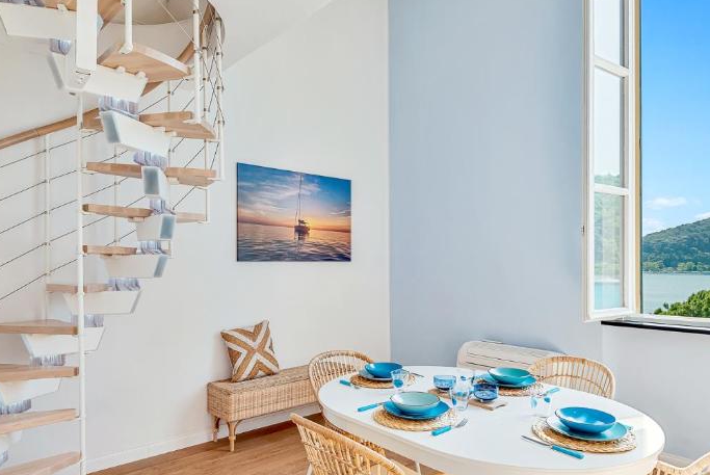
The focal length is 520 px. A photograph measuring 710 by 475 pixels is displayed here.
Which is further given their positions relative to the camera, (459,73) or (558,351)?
(459,73)

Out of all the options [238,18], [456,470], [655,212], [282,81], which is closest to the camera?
[456,470]

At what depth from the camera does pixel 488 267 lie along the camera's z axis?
4080 millimetres

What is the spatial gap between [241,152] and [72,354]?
179cm

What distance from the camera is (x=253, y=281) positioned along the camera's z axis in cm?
398

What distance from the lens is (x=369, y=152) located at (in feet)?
15.8

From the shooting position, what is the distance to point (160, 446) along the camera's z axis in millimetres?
3465

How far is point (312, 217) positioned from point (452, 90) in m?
1.59

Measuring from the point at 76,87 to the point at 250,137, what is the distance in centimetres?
162

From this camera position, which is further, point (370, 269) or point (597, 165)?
point (370, 269)

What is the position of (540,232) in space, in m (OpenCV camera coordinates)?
(1.35, -0.03, 3.71)

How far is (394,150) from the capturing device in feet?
16.1

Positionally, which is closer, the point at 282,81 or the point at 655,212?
the point at 655,212

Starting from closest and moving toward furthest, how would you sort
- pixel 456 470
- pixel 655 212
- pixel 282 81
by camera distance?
pixel 456 470 < pixel 655 212 < pixel 282 81

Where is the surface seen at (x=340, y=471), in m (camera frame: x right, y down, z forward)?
(-0.05, 0.79, 1.71)

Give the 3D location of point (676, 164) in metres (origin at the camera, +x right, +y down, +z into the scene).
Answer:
(2.12, -0.48, 3.37)

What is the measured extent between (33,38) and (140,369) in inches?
79.1

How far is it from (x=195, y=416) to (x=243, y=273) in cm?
108

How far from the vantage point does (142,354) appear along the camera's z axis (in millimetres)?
3422

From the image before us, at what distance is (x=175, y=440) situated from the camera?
353cm

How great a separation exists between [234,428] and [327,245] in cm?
166

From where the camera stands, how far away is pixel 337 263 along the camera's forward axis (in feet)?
14.8

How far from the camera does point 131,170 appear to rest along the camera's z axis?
2786mm
